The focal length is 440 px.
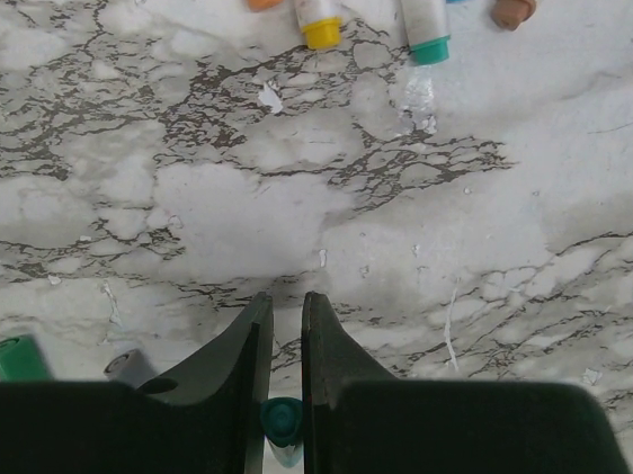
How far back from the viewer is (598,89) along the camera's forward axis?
164mm

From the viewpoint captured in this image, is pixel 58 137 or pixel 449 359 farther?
pixel 449 359

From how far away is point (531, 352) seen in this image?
193 millimetres

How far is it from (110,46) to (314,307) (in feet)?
0.312

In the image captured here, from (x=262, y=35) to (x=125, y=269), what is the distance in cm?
8.7

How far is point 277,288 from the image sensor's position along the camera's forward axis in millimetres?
159

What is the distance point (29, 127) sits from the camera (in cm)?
12.8

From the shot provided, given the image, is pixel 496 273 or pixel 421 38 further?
pixel 496 273

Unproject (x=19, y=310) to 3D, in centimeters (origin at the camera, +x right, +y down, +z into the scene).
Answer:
(-9.8, 2.4, 14.2)

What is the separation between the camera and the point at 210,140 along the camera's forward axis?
0.459 feet

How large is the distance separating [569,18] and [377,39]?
0.070 metres

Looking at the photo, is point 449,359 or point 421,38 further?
point 449,359

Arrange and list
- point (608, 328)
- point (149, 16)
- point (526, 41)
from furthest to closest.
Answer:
point (608, 328) > point (526, 41) > point (149, 16)

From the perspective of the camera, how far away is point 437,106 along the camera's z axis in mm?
153

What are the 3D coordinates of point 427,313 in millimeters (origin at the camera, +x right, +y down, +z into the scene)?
(44, 31, 176)

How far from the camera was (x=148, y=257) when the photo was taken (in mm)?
146

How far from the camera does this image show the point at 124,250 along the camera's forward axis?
0.472 feet

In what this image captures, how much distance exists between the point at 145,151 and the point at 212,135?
21mm

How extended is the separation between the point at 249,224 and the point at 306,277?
0.095 ft

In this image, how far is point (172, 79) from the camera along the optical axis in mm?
133

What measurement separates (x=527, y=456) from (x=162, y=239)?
0.134 m

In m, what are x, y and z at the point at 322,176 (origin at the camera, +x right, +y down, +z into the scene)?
(0.002, -0.021, 0.151)

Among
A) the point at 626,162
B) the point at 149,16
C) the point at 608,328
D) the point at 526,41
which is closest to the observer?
the point at 149,16
